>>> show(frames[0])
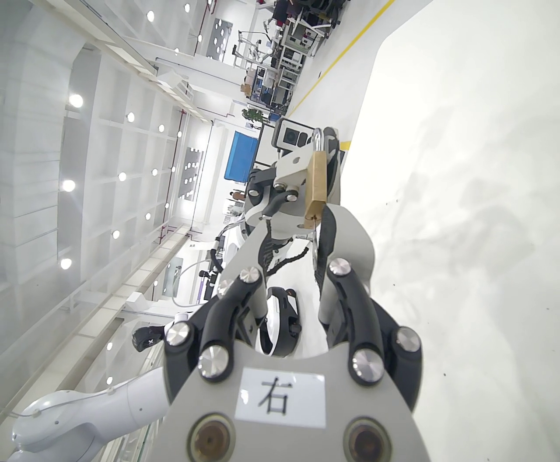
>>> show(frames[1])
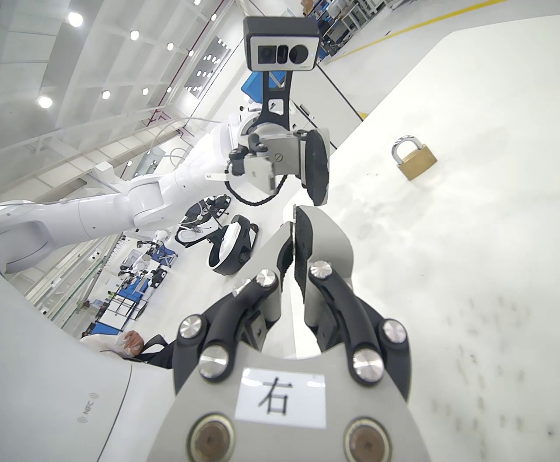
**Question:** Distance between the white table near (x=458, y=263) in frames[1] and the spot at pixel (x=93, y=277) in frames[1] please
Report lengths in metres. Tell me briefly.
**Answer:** About 6.34 m, straight-line.

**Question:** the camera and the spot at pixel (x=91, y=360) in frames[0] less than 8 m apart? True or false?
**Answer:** True

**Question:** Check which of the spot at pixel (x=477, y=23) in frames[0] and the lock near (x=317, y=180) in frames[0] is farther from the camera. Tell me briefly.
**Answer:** The spot at pixel (x=477, y=23) in frames[0], by depth.

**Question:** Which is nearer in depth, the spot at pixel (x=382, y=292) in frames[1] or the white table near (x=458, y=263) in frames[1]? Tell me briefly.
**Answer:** The white table near (x=458, y=263) in frames[1], I think.

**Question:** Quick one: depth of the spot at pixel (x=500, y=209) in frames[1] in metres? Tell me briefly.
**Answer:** The spot at pixel (x=500, y=209) in frames[1] sits about 0.19 m away.

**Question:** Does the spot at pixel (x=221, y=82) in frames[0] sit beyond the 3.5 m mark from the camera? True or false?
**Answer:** True

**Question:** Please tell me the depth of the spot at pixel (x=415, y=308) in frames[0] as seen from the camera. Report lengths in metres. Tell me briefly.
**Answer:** It's roughly 0.25 m from the lens.

